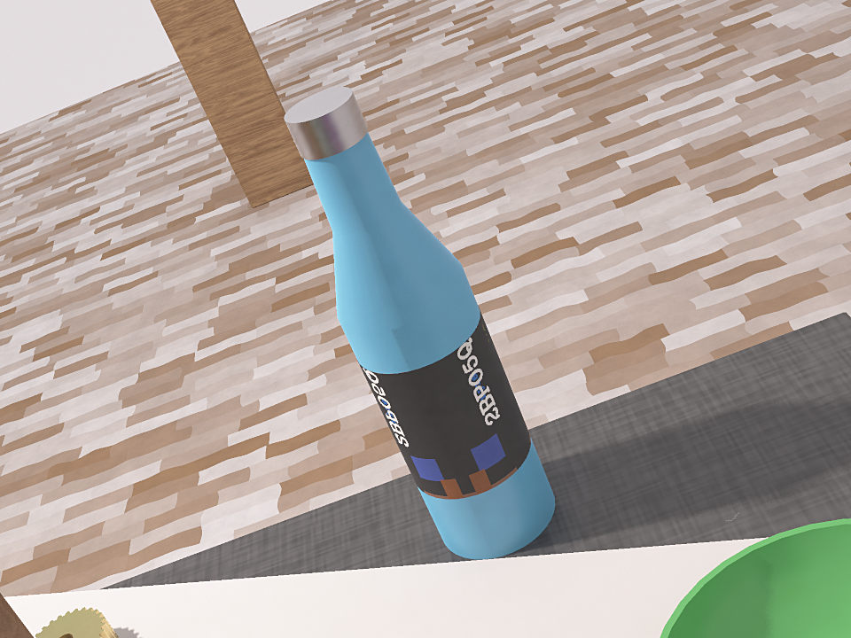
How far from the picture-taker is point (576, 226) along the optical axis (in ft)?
8.210

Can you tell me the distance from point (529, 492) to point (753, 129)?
2.172 m

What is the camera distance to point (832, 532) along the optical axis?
1.524 ft

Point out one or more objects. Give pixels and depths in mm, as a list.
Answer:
- bottle (422,343): 511 mm

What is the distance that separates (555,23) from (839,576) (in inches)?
129.17

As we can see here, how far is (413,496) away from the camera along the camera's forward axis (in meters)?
0.635

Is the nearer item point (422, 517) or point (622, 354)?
point (422, 517)

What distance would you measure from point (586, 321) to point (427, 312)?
171.3 cm

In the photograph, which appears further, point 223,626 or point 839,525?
point 223,626

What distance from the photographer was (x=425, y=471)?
55.3 cm

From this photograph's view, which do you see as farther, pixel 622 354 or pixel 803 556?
pixel 622 354

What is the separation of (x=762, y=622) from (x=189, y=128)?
147.23 inches

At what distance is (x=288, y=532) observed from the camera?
648 mm

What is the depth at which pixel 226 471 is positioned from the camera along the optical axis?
220.4cm

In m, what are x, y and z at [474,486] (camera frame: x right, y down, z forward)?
(0.023, 0.077, 0.550)

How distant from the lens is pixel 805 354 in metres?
0.617

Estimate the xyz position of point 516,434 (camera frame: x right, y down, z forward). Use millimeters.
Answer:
(42, 54, 555)

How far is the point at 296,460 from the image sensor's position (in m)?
2.154
